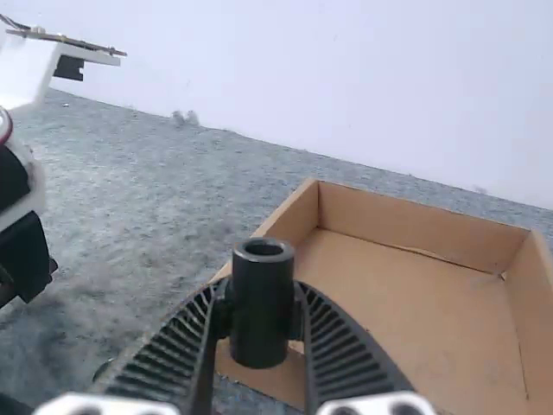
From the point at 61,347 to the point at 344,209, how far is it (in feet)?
0.699

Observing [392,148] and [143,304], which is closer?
[143,304]

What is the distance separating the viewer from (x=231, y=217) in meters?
0.338

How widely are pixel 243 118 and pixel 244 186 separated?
0.489 feet

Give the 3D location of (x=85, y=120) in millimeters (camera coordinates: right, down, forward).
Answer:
(-249, -111, 521)

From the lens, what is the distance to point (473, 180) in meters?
0.413

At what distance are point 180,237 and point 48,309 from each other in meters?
0.104

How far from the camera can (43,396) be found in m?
0.182

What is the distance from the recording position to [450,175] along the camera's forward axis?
42.2 centimetres

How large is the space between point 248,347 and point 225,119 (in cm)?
42.4

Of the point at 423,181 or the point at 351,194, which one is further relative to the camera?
the point at 423,181

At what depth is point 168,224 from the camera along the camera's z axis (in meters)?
0.326

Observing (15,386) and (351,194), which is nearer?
(15,386)

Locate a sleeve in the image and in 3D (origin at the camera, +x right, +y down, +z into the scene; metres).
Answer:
(262,268), at (-0.003, 0.018, 0.111)

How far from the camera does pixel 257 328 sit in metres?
0.117

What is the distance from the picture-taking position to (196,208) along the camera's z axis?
346 millimetres

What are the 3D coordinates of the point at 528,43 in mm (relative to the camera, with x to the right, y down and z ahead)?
(218, -137, 333)

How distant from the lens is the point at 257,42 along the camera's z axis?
0.447 meters
